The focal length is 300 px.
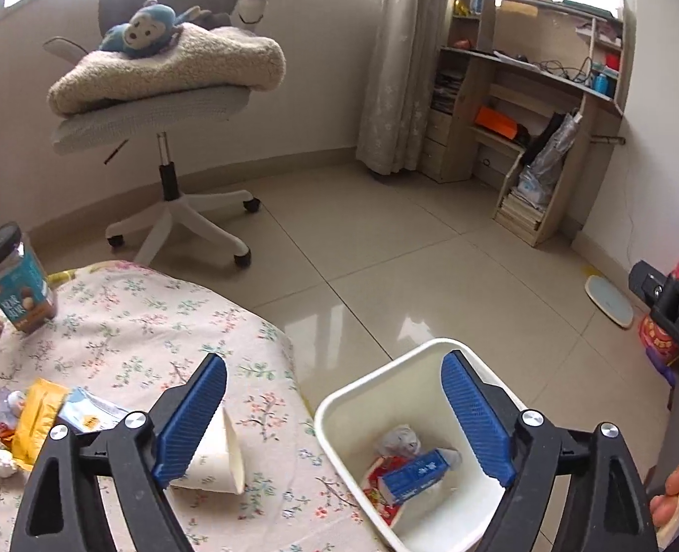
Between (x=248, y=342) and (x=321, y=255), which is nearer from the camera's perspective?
(x=248, y=342)

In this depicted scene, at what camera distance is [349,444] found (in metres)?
0.403

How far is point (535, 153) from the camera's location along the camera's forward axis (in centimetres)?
96.4

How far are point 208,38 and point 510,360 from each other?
1010mm

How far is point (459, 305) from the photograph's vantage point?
813 millimetres

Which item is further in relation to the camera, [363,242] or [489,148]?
[489,148]

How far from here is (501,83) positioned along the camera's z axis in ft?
3.861

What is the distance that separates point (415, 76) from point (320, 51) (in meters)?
0.433

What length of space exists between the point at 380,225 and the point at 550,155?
0.718m

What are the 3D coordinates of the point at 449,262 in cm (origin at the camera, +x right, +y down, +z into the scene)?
(36.3, -4.4, 96.0)

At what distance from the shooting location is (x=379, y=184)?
1.357m

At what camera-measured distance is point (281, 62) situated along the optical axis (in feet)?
1.648

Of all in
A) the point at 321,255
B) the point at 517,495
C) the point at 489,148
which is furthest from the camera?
the point at 489,148

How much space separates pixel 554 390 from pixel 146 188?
5.197ft

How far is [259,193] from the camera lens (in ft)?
3.919

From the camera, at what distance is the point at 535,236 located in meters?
1.077

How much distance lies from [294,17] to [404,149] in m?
0.805

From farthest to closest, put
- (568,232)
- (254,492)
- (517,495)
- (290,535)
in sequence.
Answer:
(568,232)
(254,492)
(290,535)
(517,495)

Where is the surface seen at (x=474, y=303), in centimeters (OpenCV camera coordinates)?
(39.1, 7.9, 82.2)

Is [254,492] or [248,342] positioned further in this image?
[248,342]

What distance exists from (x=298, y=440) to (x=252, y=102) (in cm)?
127.2

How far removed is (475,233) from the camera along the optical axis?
1.117 meters

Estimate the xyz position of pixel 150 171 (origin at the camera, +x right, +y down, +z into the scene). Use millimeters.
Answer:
(-782, -436, 1035)
